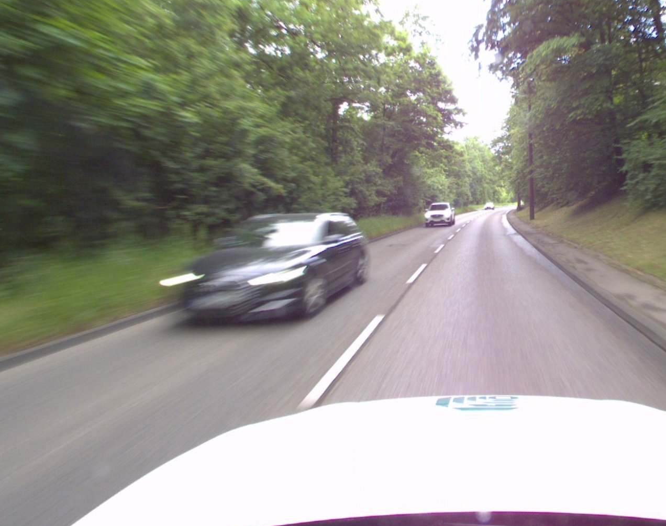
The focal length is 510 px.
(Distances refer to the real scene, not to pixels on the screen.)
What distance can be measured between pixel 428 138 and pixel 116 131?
112ft

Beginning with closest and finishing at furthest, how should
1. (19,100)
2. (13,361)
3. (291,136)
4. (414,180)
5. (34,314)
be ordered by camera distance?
(13,361)
(34,314)
(19,100)
(291,136)
(414,180)

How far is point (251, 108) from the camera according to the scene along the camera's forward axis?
44.1 feet

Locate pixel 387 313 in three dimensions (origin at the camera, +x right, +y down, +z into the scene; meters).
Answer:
(0.83, 0.70, 7.35)

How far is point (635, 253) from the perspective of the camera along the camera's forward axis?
33.6ft

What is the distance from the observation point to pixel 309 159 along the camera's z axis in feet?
67.3

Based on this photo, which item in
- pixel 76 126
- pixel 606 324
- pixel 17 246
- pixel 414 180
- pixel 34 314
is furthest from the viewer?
pixel 414 180

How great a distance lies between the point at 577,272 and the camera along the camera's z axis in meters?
9.31

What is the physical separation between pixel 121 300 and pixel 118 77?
396 centimetres

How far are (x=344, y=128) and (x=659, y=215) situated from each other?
18591 mm

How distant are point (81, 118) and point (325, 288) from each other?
182 inches

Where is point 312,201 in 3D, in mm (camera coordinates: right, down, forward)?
(-559, -2256, 19295)

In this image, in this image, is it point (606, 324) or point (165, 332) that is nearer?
point (606, 324)

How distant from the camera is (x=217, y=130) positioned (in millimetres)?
13526

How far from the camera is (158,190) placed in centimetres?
1225

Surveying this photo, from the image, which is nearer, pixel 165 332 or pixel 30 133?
pixel 165 332

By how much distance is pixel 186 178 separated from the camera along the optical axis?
12.2 meters

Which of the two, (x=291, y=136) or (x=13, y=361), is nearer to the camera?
(x=13, y=361)

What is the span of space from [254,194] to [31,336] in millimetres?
9959

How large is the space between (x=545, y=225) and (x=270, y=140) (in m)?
16.0

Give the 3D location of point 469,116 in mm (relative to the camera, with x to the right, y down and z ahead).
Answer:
(10509, -11124, 37207)

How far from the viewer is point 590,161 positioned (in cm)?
2759

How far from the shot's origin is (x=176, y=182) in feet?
39.6
